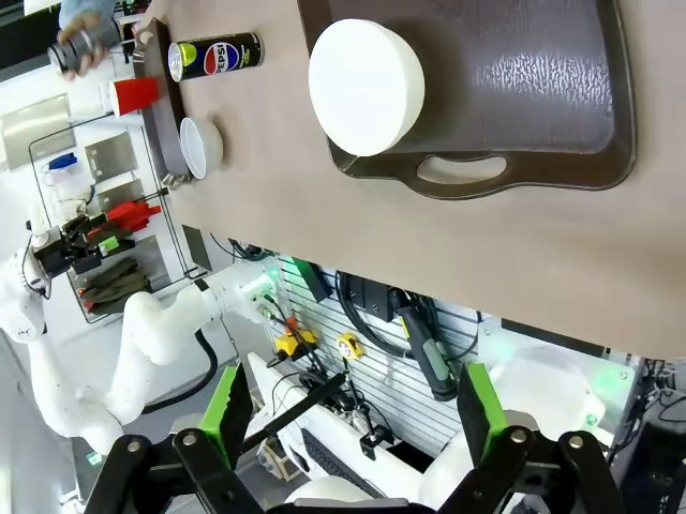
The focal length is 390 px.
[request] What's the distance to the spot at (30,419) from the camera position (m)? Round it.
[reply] 2.66 metres.
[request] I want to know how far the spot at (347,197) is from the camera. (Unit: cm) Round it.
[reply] About 44 centimetres.
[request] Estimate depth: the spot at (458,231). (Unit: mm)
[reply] About 340 millimetres.
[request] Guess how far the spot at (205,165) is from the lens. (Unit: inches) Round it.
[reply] It's about 24 inches away.
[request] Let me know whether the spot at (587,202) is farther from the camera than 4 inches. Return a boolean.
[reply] True
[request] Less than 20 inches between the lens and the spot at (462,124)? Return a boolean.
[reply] True
